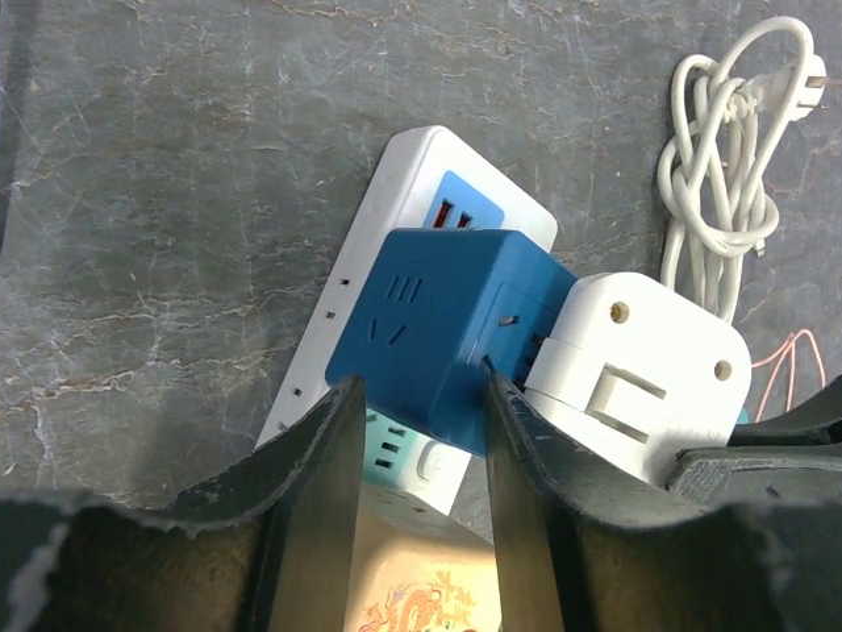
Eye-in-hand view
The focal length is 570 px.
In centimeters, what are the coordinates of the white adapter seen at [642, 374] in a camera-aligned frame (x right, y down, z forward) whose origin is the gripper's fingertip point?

6.3, -0.2, 1.2

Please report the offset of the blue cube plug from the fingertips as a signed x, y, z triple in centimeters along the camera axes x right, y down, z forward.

1.1, -2.5, 0.5

